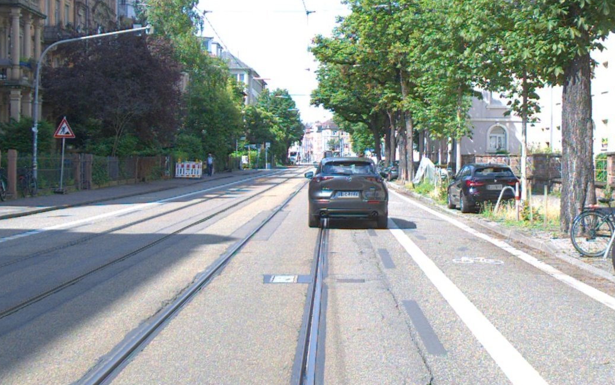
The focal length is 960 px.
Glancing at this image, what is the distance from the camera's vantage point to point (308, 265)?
13.6 m

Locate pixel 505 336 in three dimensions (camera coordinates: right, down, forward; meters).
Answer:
(1.72, 1.19, 8.27)

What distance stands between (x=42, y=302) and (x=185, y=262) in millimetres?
3986

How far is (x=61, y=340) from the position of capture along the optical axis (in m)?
8.00

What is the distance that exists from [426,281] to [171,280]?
315 centimetres

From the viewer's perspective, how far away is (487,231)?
20662 mm

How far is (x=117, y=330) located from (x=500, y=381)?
140 inches

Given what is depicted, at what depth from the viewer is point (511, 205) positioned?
23676 millimetres

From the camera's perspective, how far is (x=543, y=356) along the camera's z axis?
750 centimetres

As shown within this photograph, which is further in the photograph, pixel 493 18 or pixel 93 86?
pixel 93 86

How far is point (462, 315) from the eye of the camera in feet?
30.1

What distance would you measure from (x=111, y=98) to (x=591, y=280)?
1616 inches

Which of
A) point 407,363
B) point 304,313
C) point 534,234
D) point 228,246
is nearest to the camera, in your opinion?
point 407,363

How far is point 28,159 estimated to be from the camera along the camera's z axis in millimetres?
37312

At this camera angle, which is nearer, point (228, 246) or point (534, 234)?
point (228, 246)

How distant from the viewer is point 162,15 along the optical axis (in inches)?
2787

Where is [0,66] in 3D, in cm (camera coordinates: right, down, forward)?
(-1488, -585, 4689)

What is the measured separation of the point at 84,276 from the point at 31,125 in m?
33.8

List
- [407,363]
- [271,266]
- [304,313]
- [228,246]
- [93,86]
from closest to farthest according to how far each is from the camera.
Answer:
[407,363], [304,313], [271,266], [228,246], [93,86]

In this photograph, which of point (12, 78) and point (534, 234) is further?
point (12, 78)

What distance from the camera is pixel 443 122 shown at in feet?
138

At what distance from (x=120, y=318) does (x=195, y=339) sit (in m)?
1.36

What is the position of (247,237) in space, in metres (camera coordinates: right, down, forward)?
(-1.15, 0.82, 18.59)
